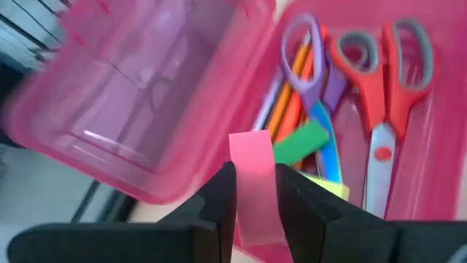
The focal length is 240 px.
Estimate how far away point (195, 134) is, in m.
0.213
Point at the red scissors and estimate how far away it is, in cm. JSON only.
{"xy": [384, 121], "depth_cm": 16.8}
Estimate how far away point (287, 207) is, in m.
0.088
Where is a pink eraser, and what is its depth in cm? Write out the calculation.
Location: (252, 155)
Edges: (248, 132), (263, 243)
Size in pixels = √((263 − 248)² + (243 − 132)²) = 112 px
Actual size ≈ 4.7 cm
Distance = focal length × actual size / size in pixels = 240 × 4.7 / 112 = 10.1 cm
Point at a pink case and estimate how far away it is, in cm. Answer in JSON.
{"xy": [151, 86], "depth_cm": 25.4}
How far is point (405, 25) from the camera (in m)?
0.181
